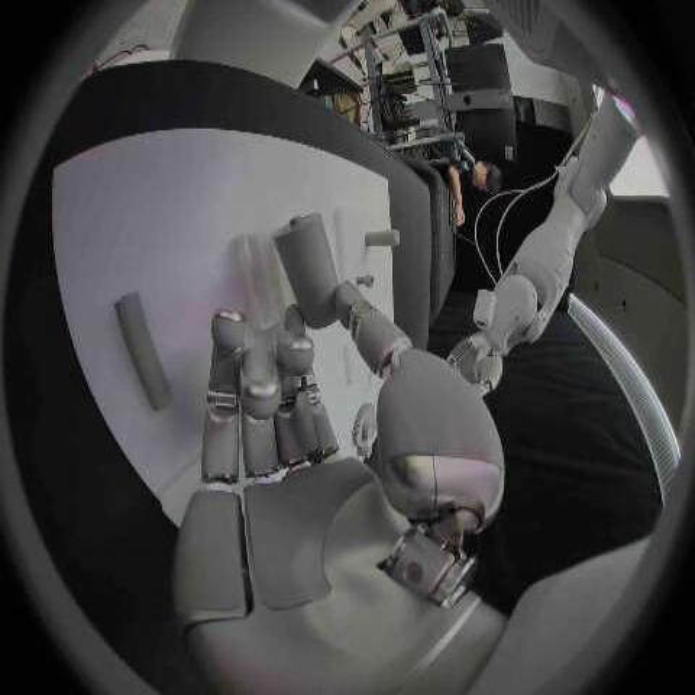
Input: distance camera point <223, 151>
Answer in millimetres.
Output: 89 millimetres
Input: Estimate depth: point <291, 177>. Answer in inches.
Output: 5.4 inches
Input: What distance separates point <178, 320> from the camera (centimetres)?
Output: 9.0 centimetres
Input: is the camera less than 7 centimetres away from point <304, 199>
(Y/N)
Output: N
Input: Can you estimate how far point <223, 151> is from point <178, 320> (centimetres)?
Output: 9.3 centimetres
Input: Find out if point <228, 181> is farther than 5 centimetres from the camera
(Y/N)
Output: Y
